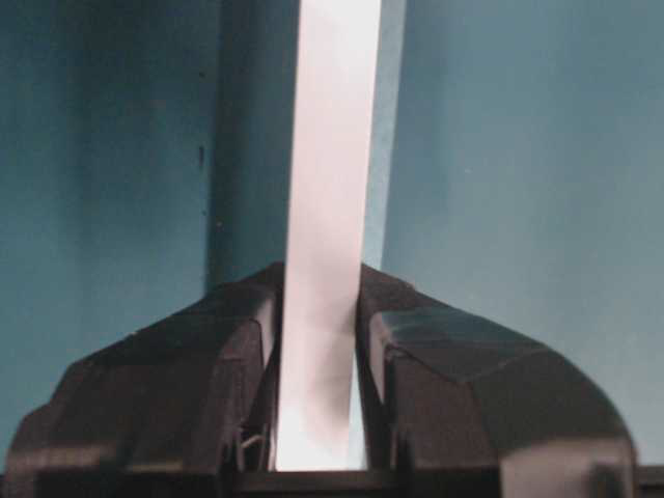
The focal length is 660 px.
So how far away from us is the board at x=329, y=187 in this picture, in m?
about 0.130 metres
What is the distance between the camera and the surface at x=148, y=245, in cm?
about 20.9 centimetres
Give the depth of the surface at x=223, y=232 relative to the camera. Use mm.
about 209 millimetres
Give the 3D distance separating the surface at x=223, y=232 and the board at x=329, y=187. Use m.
about 0.086 metres
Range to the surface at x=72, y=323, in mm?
about 213 millimetres
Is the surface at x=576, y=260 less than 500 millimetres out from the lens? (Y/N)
Y
